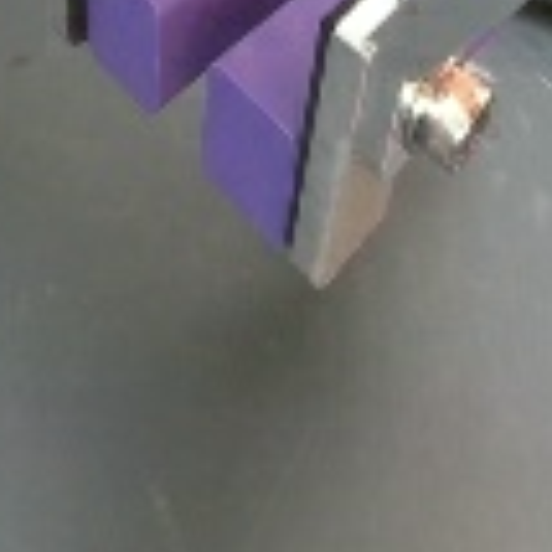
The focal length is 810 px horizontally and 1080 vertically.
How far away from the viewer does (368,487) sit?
19.9 cm

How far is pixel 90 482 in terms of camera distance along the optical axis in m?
0.186

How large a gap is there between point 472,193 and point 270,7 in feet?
0.318

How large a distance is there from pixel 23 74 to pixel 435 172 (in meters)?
0.127

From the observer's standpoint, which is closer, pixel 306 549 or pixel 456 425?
pixel 306 549

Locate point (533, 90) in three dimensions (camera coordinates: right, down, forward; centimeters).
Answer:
(8.2, -4.5, 27.5)

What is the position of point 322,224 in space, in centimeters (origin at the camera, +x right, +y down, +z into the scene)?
(0.7, -0.6, 13.4)

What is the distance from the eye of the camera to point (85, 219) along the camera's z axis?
0.723 feet

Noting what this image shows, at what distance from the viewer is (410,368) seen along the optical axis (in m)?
0.217

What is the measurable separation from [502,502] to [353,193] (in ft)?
0.322

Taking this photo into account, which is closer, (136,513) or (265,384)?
(136,513)

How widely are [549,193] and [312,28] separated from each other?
0.413ft

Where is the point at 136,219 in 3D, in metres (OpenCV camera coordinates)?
(-0.039, -0.012, 0.224)

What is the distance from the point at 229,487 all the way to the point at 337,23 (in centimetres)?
10.0

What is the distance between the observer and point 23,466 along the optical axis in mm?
184

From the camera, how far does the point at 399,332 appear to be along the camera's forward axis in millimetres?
222

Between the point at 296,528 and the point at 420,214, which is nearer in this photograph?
the point at 296,528

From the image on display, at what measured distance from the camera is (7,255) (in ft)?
0.690

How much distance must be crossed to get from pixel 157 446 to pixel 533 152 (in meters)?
0.140

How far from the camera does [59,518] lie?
7.10 inches

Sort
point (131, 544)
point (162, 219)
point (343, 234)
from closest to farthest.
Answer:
point (343, 234), point (131, 544), point (162, 219)

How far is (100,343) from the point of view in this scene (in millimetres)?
204

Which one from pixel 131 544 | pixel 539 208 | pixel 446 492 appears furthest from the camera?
pixel 539 208
